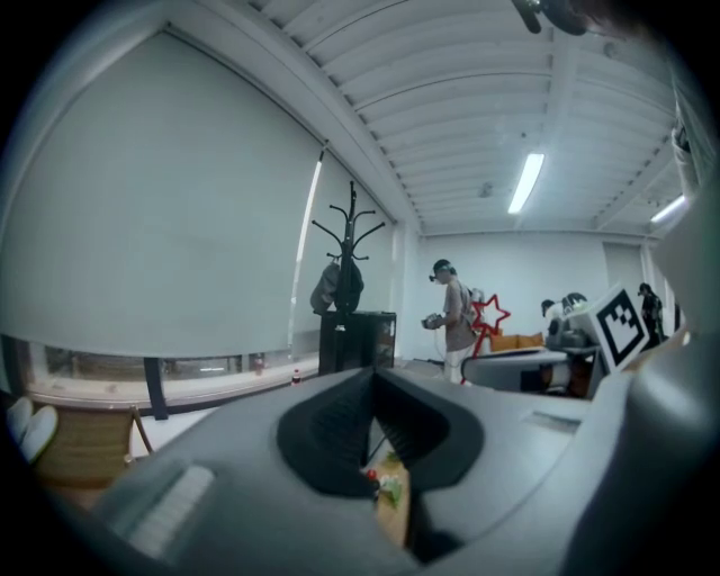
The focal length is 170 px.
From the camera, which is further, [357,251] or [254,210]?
[357,251]

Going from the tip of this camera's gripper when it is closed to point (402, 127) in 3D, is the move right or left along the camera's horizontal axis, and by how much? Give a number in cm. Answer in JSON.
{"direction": "right", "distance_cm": 35.8}

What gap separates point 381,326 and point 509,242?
3233 millimetres

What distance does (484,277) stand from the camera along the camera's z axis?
280.0 centimetres

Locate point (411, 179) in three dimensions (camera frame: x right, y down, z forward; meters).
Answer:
(0.635, -1.484, 2.180)

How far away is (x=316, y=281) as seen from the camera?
52.68 inches

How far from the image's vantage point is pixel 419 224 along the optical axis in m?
3.188

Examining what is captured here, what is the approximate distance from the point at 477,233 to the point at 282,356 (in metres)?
3.699

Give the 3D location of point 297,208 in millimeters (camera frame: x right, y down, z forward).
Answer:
(-519, -555, 1160)

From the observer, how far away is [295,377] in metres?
0.980

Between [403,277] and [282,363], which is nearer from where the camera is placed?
[282,363]

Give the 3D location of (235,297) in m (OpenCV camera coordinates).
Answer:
(-0.730, 0.084, 0.806)

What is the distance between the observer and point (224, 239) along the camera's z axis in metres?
0.745

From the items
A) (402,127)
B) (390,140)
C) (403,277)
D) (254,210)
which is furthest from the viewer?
(403,277)

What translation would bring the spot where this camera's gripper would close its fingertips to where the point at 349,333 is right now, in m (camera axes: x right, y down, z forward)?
(-0.110, 0.243, 0.849)

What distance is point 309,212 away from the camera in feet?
4.152

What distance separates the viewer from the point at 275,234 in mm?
1019

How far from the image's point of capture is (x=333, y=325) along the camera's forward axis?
3.346ft

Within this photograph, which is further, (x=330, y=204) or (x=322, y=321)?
(x=330, y=204)

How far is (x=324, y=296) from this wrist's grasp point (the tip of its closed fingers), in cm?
77.5

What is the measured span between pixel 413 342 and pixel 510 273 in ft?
7.316

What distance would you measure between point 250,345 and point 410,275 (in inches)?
98.67

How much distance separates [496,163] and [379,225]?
2033 mm

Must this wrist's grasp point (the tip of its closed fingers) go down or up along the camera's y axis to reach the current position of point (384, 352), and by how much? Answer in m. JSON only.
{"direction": "down", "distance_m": 0.407}

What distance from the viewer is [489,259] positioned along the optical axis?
278.9 centimetres

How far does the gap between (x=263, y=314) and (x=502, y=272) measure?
11.731 ft

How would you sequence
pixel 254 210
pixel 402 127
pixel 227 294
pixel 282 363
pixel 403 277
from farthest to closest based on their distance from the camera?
pixel 403 277 > pixel 402 127 > pixel 282 363 > pixel 254 210 > pixel 227 294
